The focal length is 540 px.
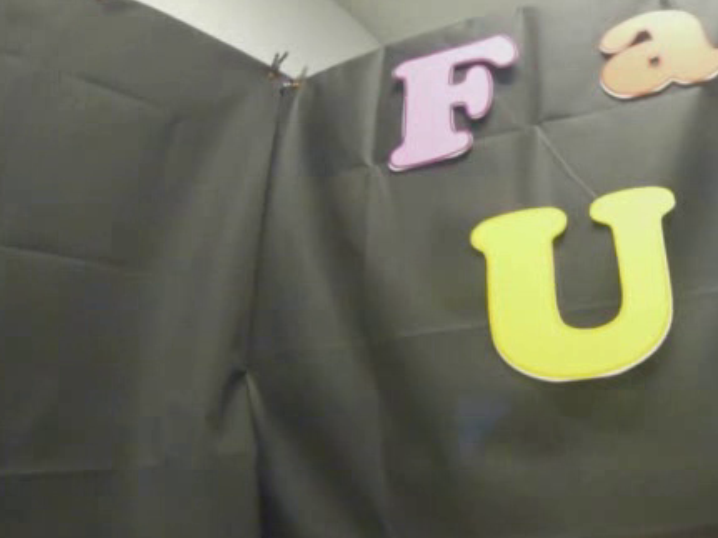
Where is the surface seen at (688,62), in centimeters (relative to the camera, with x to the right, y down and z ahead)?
(56.0, -46.7, 78.9)

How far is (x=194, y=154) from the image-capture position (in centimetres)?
118.7

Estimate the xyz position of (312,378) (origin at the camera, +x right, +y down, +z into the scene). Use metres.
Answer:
(-0.096, 0.231, 1.008)

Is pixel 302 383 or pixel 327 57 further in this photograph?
pixel 327 57

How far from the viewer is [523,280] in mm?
818

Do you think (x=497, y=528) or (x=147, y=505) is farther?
(x=147, y=505)

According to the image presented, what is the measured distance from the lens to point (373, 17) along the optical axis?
246.1 cm

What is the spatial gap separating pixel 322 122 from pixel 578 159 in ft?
2.152

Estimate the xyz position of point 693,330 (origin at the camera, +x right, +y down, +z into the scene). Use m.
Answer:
(0.470, 0.094, 0.642)

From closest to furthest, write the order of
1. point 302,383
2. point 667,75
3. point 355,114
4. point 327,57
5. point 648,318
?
point 648,318 → point 667,75 → point 302,383 → point 355,114 → point 327,57

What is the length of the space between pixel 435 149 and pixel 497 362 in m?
0.499

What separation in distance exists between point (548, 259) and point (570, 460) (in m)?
0.362

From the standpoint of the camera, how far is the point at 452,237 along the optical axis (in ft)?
3.045

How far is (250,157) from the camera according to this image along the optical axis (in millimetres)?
1294

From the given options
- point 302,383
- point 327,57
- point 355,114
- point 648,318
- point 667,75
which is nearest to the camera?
point 648,318

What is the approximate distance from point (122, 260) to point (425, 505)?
2.493 ft

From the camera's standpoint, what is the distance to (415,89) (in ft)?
3.724

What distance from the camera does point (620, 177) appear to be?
78.6 centimetres

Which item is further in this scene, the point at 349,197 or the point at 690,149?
the point at 349,197

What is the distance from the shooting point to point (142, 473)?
0.840 metres

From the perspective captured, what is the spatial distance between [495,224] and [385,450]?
483 mm

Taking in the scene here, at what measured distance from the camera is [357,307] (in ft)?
3.284

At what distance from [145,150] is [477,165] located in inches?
28.32
